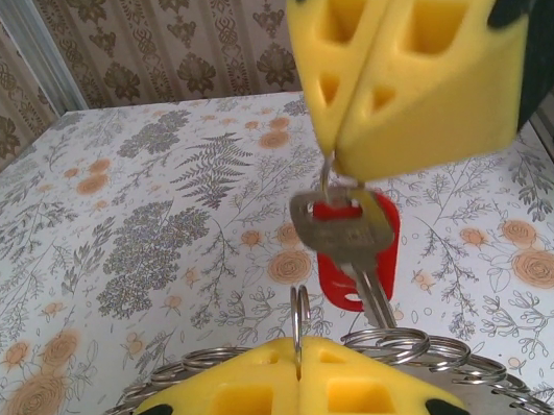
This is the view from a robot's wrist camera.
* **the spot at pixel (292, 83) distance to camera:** 673 millimeters
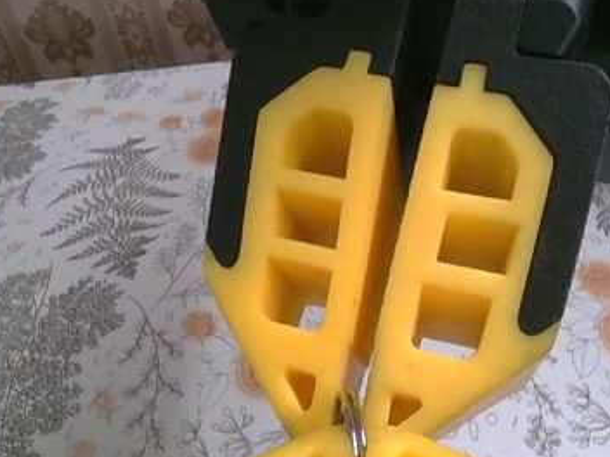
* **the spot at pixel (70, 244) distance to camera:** 474 millimeters
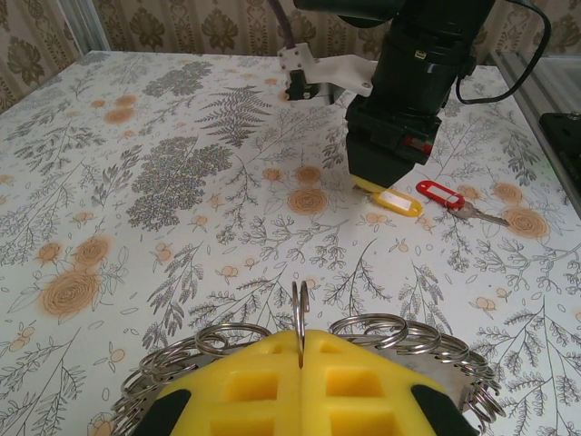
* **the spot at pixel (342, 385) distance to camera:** 73 millimeters
